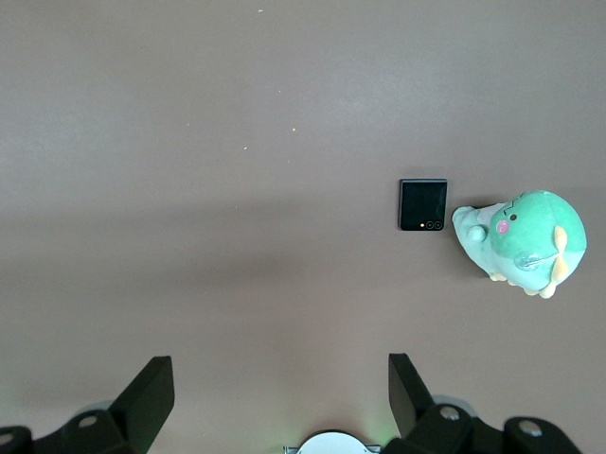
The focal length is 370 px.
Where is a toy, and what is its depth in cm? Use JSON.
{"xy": [526, 240], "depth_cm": 42.8}
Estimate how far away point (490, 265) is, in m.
0.525
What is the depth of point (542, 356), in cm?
64.3
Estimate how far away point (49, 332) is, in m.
0.681
